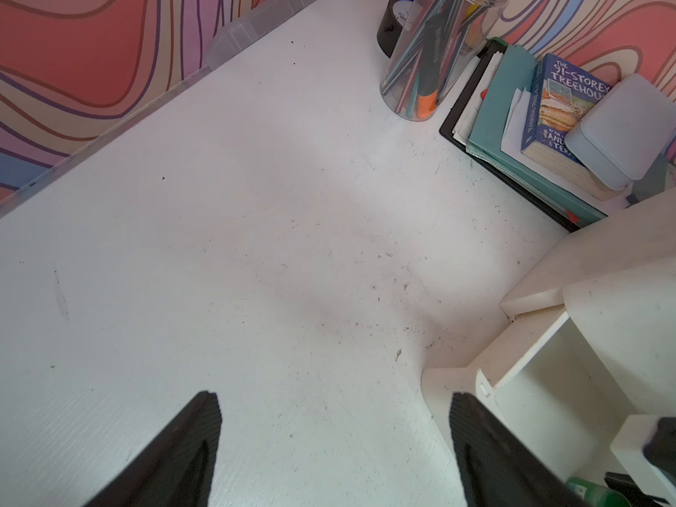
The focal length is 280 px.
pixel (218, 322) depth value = 24 cm.
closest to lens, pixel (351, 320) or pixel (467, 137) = Pixel (351, 320).
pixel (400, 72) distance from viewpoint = 33 cm.
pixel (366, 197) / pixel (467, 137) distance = 17 cm.
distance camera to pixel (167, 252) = 25 cm.
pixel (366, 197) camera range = 32 cm.
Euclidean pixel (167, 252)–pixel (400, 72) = 31 cm.
